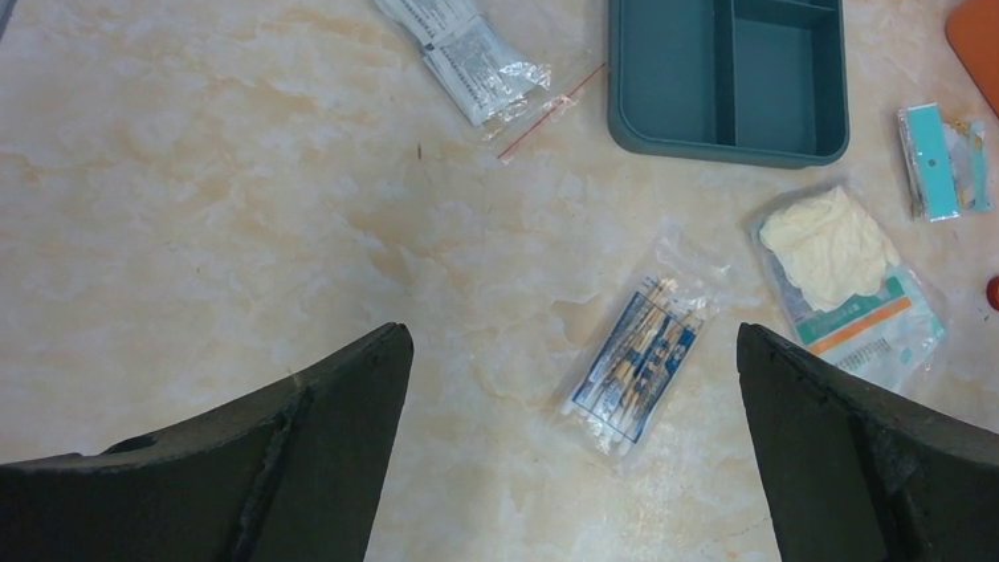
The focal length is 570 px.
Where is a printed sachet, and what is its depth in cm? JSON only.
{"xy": [456, 35], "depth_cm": 32.7}
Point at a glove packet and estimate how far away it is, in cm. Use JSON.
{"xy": [843, 272], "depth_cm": 36.5}
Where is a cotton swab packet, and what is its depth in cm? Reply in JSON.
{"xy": [636, 361], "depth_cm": 32.7}
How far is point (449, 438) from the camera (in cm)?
30.6
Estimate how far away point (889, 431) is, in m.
0.079
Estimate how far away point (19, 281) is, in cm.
27.1
